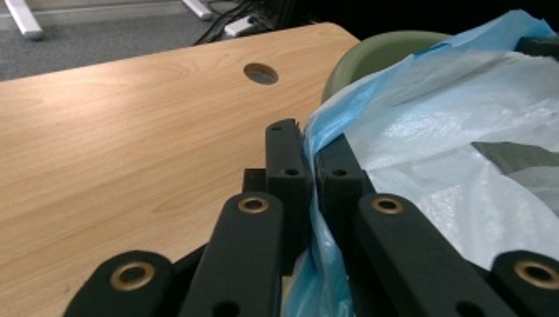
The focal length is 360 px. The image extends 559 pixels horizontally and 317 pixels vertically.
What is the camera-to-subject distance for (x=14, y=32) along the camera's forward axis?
53.50 inches

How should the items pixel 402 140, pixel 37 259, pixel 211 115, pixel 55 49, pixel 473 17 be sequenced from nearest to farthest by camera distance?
pixel 402 140 → pixel 37 259 → pixel 211 115 → pixel 473 17 → pixel 55 49

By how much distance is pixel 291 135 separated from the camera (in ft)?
0.36

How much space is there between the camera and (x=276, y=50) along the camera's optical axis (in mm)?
551

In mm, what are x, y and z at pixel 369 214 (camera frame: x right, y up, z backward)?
(18, -11, -74)

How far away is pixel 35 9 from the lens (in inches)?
58.80

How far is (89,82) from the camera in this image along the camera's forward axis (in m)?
0.39

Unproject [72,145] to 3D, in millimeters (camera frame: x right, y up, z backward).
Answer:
(-190, 12, -331)

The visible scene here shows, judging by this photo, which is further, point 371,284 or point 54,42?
point 54,42

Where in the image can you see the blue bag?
(459, 129)

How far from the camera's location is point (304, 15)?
167.5 cm

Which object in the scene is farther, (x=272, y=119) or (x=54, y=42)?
(x=54, y=42)

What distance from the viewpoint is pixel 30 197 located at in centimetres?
28.7

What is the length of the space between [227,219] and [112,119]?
0.34 meters

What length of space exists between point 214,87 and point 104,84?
124 mm

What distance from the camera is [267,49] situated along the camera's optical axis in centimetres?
54.7

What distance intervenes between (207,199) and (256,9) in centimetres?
178.9
